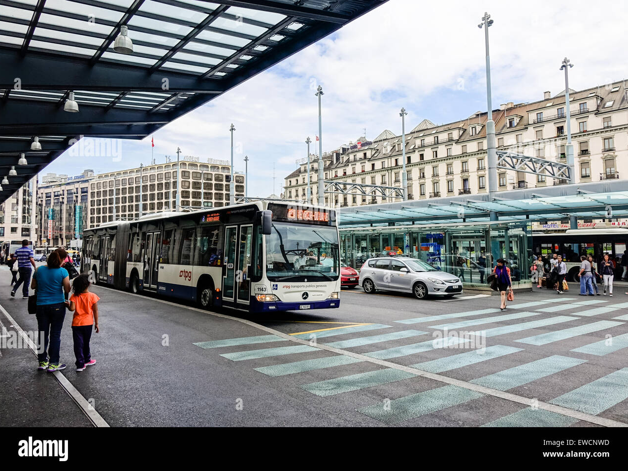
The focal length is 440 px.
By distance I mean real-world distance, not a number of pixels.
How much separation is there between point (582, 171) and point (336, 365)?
5947 centimetres

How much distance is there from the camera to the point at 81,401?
5166mm

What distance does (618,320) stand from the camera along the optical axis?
1190cm

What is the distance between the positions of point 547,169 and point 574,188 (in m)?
5.95

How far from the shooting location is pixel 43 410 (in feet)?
16.2

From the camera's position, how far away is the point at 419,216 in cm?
2750

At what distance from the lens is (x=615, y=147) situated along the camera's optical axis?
5218 cm

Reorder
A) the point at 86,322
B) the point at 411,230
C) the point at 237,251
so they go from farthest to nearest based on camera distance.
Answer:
the point at 411,230 → the point at 237,251 → the point at 86,322

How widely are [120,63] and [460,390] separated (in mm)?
11323

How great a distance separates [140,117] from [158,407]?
13593 millimetres

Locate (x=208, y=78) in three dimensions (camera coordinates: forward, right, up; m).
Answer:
(13.22, -3.15, 4.69)

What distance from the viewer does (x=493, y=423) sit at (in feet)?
15.0

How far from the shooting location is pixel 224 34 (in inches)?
405

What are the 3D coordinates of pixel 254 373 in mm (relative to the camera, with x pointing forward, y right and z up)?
(6331, -845, -1973)

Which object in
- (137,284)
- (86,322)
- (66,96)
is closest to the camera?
(86,322)

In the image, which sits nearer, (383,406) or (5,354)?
(383,406)

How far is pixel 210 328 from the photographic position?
32.7 ft

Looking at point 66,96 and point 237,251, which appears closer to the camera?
point 237,251

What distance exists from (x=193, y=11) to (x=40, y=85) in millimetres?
4554

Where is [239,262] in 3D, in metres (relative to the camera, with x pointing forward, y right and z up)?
(11.31, -1.90, -0.70)

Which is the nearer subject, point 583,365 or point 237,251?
point 583,365

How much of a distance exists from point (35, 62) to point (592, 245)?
91.1 ft

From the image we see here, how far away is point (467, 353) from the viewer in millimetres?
7810
